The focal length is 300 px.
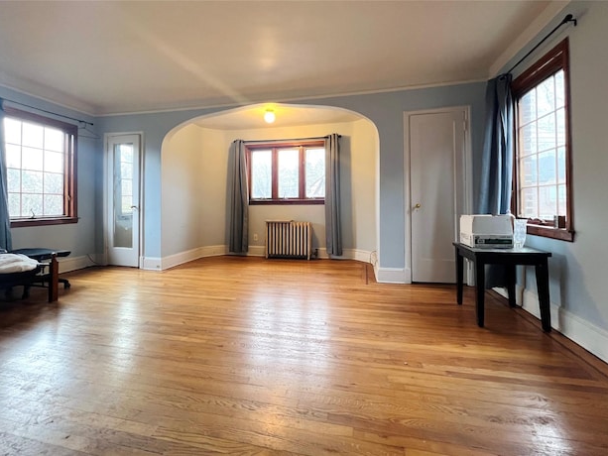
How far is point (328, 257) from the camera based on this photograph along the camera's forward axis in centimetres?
543

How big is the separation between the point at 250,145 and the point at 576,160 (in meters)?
4.79

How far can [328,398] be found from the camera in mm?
1383

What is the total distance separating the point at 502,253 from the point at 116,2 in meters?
3.35

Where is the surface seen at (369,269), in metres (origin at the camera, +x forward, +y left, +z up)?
(4.43, -0.97, -0.61)

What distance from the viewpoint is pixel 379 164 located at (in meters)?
3.58

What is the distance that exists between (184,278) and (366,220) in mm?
2991

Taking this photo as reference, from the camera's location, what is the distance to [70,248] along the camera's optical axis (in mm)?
4209

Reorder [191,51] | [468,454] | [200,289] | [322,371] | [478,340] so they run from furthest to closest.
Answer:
[200,289] → [191,51] → [478,340] → [322,371] → [468,454]

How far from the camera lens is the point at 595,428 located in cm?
119

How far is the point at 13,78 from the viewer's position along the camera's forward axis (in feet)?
11.0

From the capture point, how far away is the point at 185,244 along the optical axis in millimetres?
5058

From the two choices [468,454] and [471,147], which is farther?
[471,147]

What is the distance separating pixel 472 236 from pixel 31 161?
16.8ft

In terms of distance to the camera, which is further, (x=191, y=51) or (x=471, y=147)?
(x=471, y=147)

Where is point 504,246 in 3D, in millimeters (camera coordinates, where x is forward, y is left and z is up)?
(2330, -1552, -142)

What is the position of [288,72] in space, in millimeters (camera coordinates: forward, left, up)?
(3234, 176, 1691)

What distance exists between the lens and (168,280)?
12.2ft

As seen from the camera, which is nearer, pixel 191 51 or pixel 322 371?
pixel 322 371

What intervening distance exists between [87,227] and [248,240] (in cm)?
256

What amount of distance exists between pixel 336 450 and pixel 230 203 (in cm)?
504

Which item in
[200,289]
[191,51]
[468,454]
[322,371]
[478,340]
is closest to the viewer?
[468,454]

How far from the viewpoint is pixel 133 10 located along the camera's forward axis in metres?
2.22
